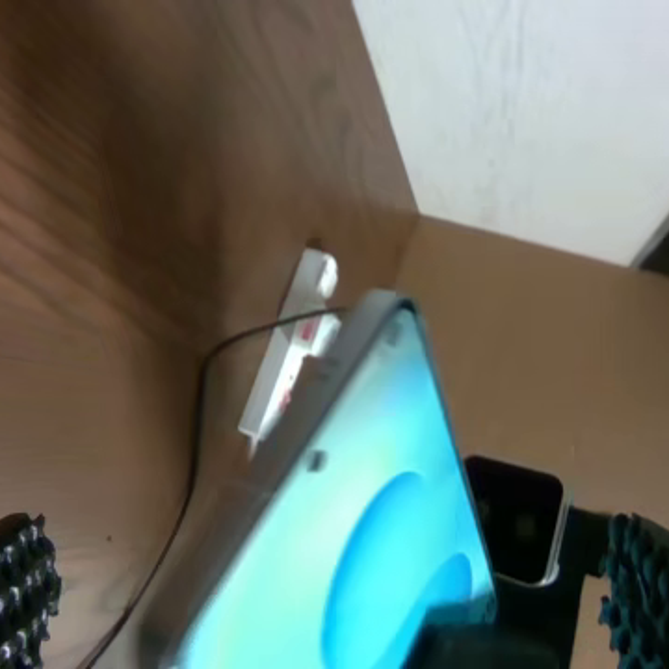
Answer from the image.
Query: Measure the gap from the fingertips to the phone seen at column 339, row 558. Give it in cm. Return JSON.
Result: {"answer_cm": 0.4}
